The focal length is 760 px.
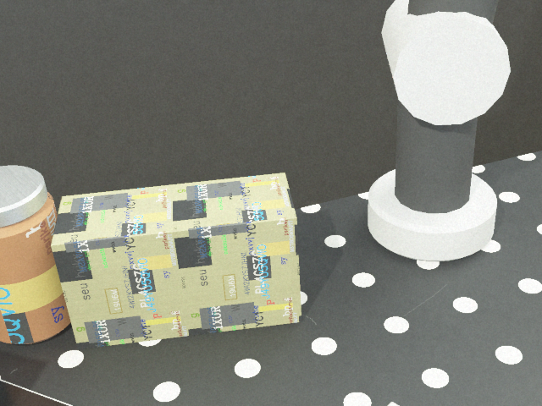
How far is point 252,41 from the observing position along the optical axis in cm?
89.7

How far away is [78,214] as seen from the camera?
541 millimetres

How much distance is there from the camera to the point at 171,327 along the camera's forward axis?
56.2 cm

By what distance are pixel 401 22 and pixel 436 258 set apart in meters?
0.191

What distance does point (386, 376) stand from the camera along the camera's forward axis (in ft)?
1.715

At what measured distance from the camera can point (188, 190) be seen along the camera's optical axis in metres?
0.560

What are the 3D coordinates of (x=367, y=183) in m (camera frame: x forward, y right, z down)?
(1.058, 0.133, -0.028)

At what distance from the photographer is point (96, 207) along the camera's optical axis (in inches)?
21.55

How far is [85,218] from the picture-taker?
1.758ft

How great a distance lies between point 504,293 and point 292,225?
18.5 cm

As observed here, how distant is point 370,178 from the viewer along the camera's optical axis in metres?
1.056

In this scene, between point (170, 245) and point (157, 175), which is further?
point (157, 175)

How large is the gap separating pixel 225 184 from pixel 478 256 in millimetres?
222

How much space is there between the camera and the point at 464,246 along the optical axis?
61.8 cm

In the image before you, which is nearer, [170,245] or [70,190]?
[170,245]

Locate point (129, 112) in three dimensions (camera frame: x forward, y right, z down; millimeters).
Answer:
(891, -164, -105)

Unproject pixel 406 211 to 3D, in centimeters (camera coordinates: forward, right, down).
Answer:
(63.0, 11.2, 0.7)

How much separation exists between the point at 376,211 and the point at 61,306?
0.860ft

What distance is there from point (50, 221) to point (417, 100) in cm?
27.6

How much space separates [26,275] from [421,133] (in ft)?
1.015
